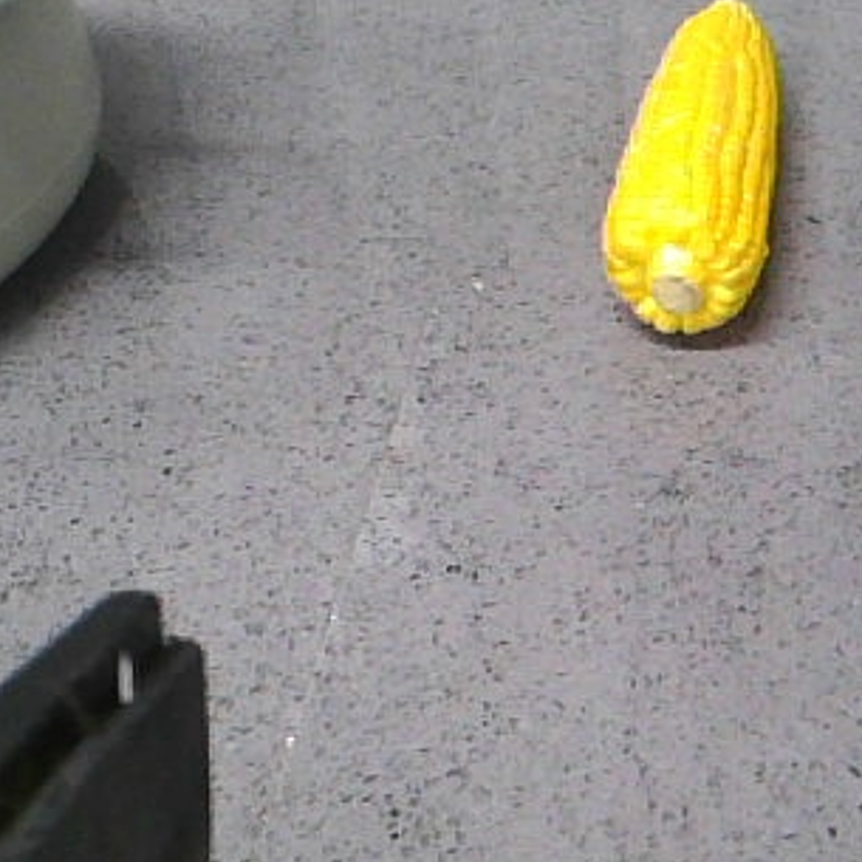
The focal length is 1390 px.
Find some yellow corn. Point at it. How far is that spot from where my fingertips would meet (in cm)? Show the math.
Where the fingertips would meet: pixel (589, 682), depth ~ 11.7 cm
Yellow corn: pixel (685, 235), depth ~ 41.0 cm
Ahead = object depth - fingertip depth = 41.0 - 11.7 = 29.3 cm
Right of the fingertips ~ 3.6 cm
Down from the fingertips ~ -5.1 cm
Total distance = sqrt(ahead**2 + right**2 + down**2) = sqrt(29.3**2 + 3.6**2 + (-5.1)**2) = 30.0 cm
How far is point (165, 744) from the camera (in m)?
0.106
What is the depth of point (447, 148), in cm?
52.5
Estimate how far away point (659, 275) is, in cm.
41.0
